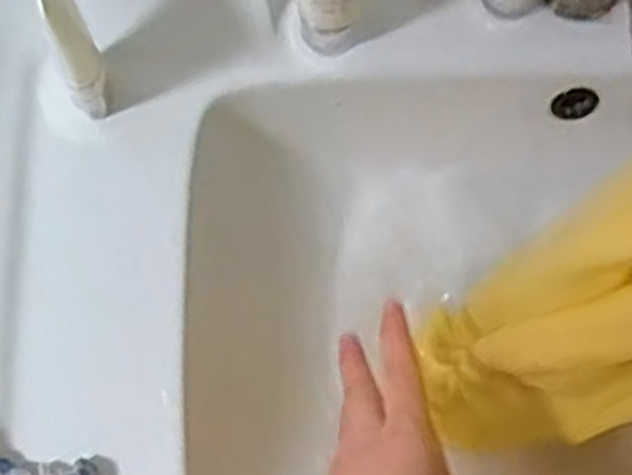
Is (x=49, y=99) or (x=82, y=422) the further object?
(x=49, y=99)

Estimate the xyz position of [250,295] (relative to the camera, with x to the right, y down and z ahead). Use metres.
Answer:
(-0.042, 0.039, 0.576)

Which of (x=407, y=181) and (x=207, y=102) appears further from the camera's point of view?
(x=407, y=181)

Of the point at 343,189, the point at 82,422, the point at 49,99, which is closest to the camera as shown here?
the point at 82,422

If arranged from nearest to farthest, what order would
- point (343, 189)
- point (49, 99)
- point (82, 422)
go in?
point (82, 422), point (49, 99), point (343, 189)

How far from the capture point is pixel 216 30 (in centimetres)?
56.4

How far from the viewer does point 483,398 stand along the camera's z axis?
56.8 cm

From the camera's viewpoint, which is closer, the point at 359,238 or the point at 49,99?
the point at 49,99

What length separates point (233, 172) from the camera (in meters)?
0.570

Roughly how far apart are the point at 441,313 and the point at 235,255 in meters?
0.144

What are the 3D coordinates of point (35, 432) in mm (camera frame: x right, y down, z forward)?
(-157, 110, 486)

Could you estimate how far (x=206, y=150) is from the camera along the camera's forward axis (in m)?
0.555

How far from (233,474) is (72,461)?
10.7 cm

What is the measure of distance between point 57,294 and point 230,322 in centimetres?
10.7

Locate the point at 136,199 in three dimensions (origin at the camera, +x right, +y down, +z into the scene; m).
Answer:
(-0.108, -0.022, 0.541)

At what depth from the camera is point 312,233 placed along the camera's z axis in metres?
0.620

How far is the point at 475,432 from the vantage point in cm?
55.9

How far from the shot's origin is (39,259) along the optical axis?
0.523 m

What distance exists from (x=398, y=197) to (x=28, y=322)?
0.267 m

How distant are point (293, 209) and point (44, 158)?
16.5 centimetres

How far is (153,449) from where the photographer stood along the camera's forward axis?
491 millimetres

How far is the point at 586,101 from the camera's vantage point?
592 millimetres

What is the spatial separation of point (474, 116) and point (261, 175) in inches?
5.95
